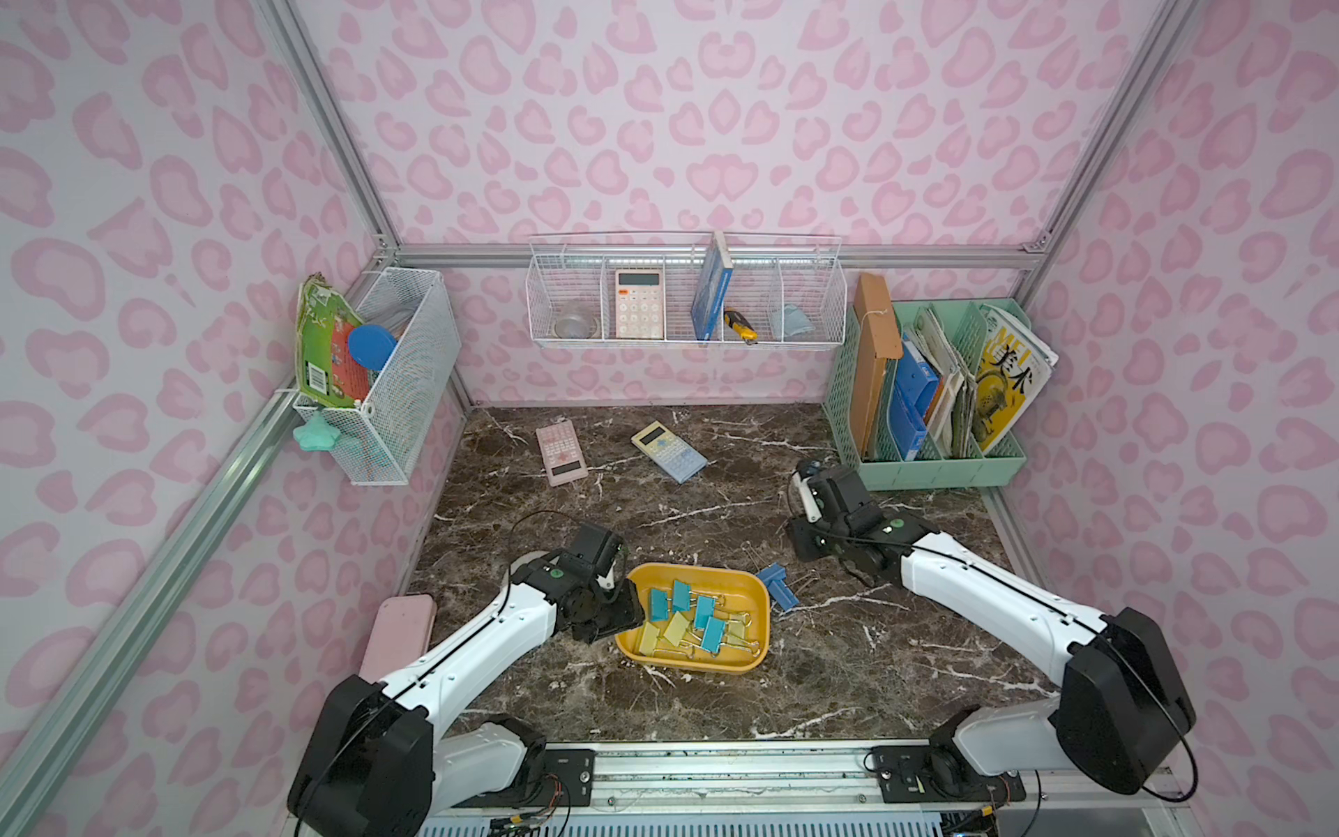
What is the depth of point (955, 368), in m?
0.921
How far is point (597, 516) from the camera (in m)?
1.037
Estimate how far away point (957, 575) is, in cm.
53.5
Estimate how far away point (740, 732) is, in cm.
79.2
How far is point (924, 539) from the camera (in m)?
0.588
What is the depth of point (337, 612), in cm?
84.1
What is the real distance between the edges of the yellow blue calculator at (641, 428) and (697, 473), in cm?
17.2
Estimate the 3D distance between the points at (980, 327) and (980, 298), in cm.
9.8
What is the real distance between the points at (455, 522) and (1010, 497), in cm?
114.7
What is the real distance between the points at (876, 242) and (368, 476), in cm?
96.2
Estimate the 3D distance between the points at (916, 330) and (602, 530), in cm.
74.9
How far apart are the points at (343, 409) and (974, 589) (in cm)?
78.6
